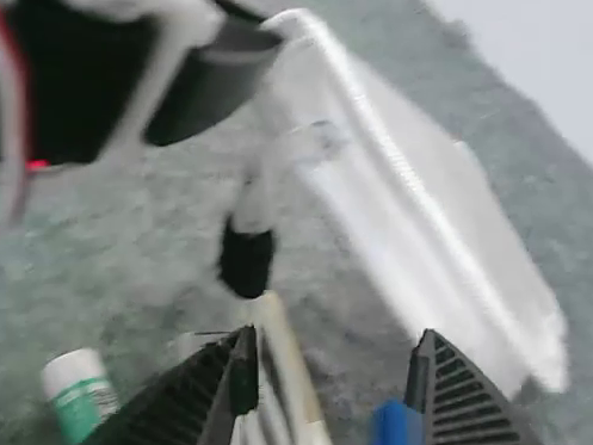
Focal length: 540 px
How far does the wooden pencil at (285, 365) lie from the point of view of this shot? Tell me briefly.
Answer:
The camera is 22.4 cm from the wooden pencil at (285, 365).
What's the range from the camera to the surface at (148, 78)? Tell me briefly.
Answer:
10.4 cm, roughly.
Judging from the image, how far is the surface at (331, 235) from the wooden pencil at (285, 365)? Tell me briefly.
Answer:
roughly 7.8 cm
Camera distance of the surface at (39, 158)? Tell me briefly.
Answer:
I'd say 10.1 cm.
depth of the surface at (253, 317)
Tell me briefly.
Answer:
Looks like 23.5 cm.
